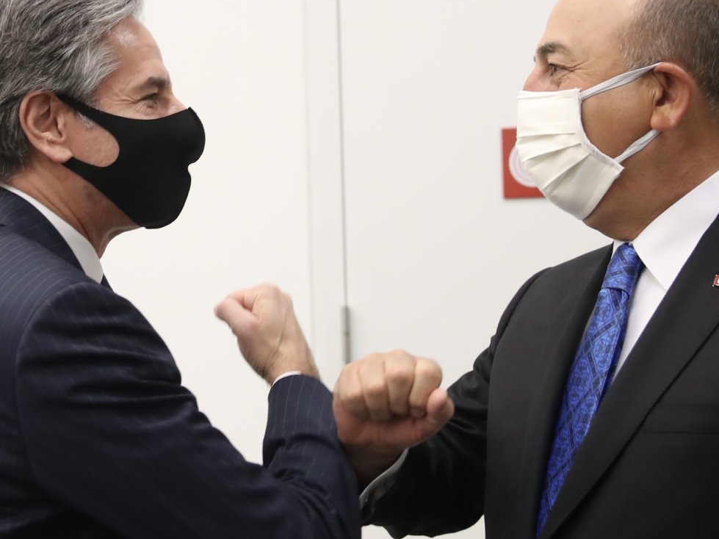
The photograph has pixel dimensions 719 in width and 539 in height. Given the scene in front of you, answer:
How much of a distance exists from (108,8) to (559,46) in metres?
0.63

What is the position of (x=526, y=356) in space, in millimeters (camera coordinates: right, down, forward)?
(247, 129, 1612)

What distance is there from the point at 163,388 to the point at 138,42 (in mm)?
521

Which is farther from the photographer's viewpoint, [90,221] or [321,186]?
[321,186]

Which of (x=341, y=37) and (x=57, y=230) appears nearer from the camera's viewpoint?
(x=57, y=230)

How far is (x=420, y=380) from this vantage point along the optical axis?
1.44 metres

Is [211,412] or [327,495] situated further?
[211,412]

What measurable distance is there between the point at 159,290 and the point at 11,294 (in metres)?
1.80

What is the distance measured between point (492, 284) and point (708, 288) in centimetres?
147

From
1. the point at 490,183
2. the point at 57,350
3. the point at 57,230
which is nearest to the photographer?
the point at 57,350

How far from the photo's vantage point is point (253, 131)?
298cm

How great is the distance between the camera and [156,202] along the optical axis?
5.07ft

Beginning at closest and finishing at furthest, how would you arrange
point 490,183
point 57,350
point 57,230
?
point 57,350
point 57,230
point 490,183

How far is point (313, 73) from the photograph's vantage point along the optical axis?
2.92 metres

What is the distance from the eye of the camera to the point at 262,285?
157 cm

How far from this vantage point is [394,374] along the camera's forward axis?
56.3 inches

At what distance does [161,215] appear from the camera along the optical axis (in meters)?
1.56

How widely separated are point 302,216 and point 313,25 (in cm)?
51

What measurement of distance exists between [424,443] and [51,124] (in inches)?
27.9

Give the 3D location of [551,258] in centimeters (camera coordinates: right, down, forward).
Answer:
(49, -3, 279)

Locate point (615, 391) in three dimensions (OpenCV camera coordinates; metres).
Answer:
(0.32, 0.15, 1.36)

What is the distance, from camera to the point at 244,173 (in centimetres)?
298

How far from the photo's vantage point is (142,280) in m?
3.05
